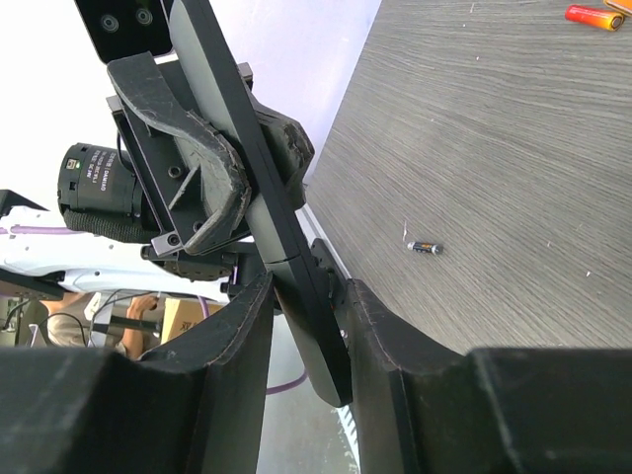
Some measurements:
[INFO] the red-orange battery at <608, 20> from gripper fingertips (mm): 276
